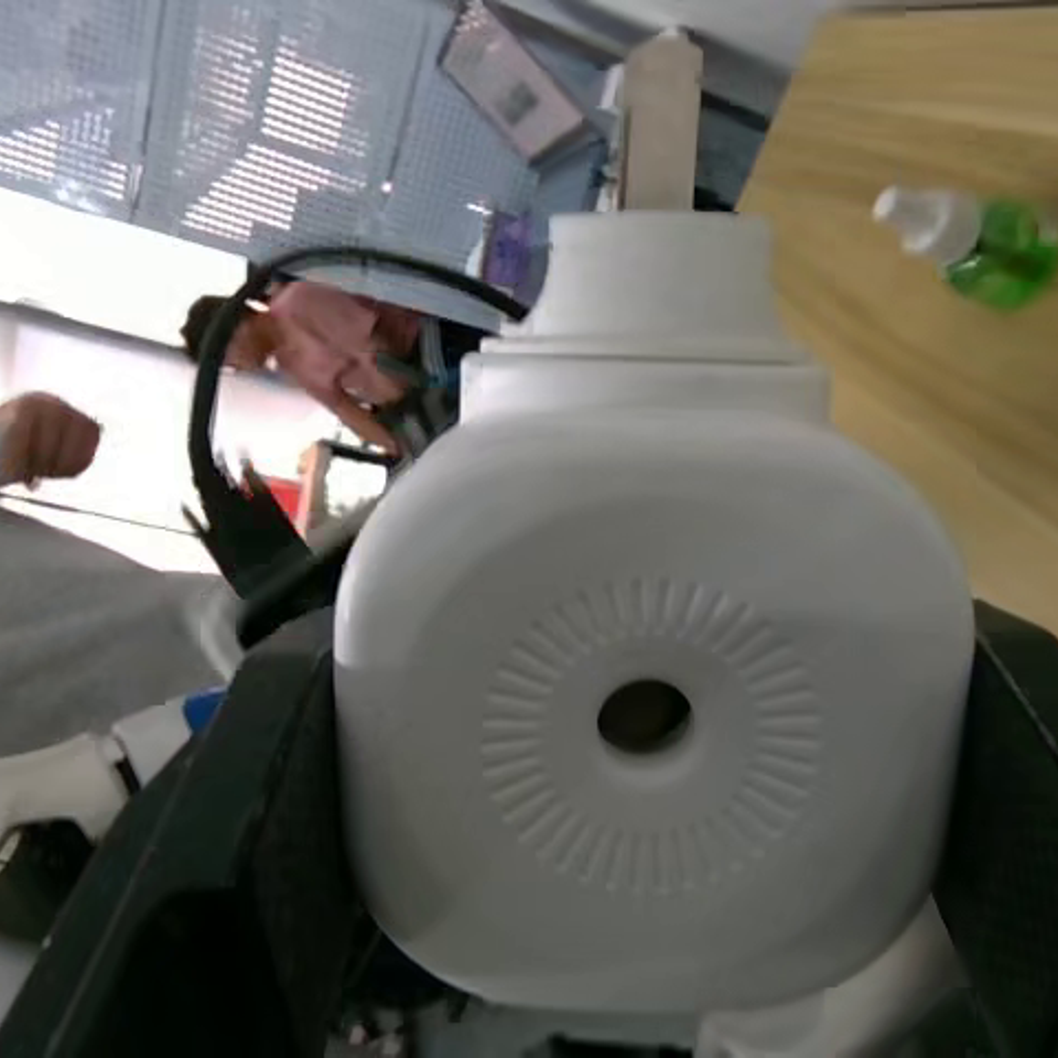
Which is the narrower of the two in the real world, the green bottle at <997, 247> or the white cap at <937, 221>?
The white cap
How should the green bottle at <997, 247> be displaced, using the camera's left/right, up/down and forward/back directions, so that it sits where the white cap at <937, 221> is? A rough figure will do.
Left: 3 cm, up: 1 cm, back: 1 cm
